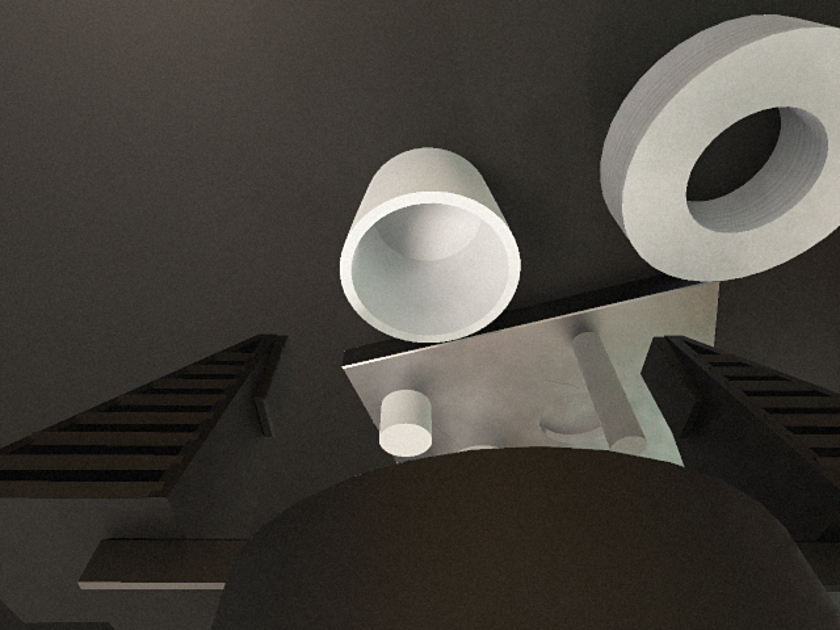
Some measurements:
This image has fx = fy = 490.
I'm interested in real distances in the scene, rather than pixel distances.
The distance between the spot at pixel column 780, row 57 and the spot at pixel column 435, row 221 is 3.4 in.
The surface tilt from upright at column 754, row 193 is 0 deg.
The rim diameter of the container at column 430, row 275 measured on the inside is 1.5 in.
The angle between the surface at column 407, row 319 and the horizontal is 86 deg.
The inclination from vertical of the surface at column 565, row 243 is 90 deg.
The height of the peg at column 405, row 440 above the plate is 0.6 in.
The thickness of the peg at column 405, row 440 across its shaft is 0.7 in.
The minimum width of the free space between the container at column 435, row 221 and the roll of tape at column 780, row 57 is 1.2 in.
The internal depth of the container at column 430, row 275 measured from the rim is 1.3 in.
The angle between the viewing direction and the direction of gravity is 38 deg.
